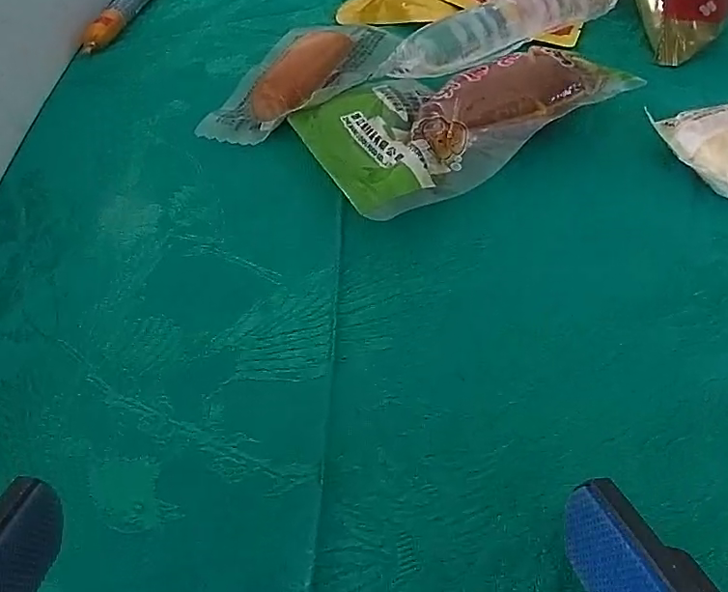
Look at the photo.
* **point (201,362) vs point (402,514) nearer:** point (402,514)
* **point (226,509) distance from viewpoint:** 130 mm
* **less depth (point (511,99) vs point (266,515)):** point (266,515)
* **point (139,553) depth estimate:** 124 mm
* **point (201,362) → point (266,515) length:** 48 mm
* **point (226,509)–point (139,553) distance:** 24 mm
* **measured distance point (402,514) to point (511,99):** 133 mm
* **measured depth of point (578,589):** 110 mm
